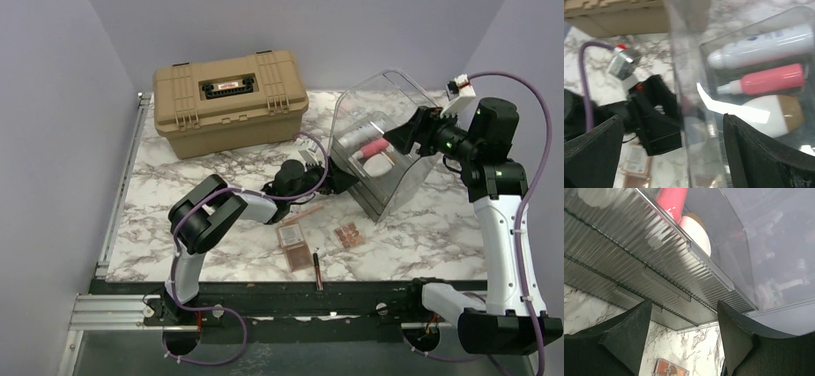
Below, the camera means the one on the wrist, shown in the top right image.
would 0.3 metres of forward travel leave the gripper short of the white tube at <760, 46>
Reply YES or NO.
NO
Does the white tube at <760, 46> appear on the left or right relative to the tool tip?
right
